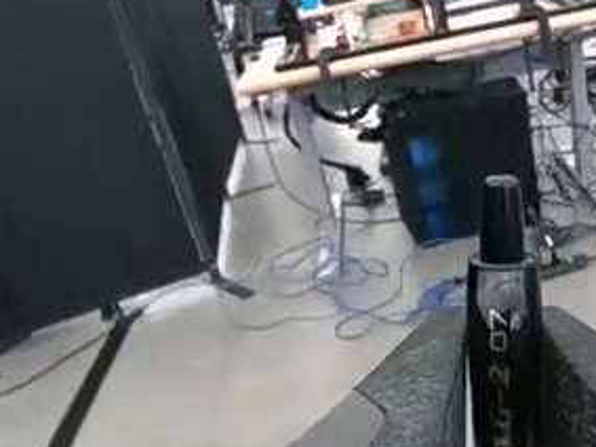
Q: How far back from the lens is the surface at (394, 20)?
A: 85.3 in
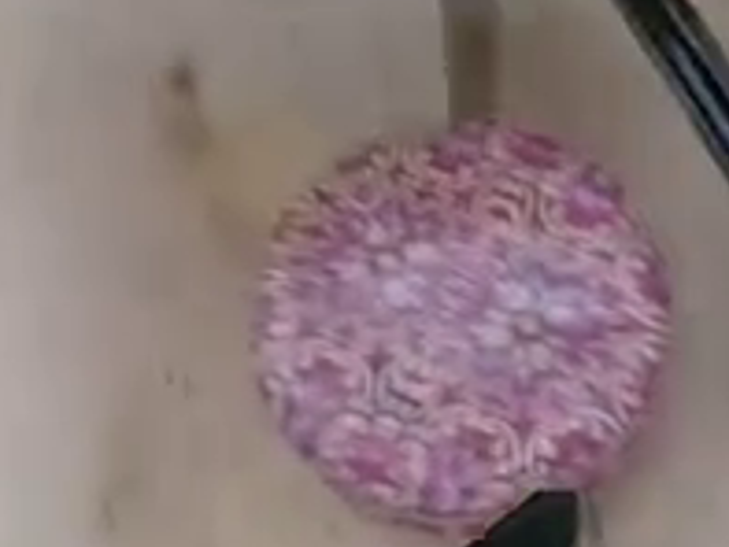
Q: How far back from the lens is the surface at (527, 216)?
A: 6.9 in
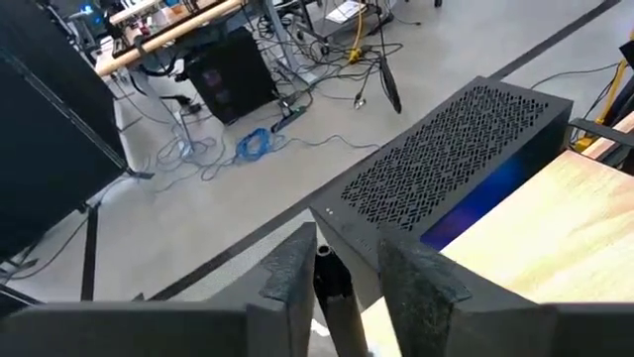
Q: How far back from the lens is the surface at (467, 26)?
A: 86.3 in
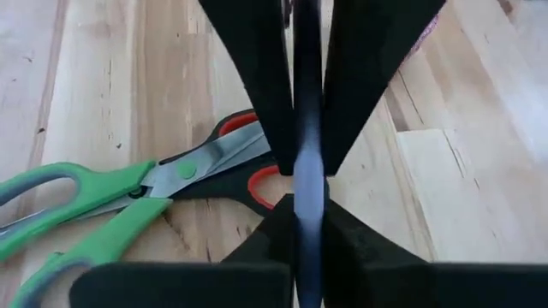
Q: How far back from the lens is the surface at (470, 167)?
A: 7.1 in
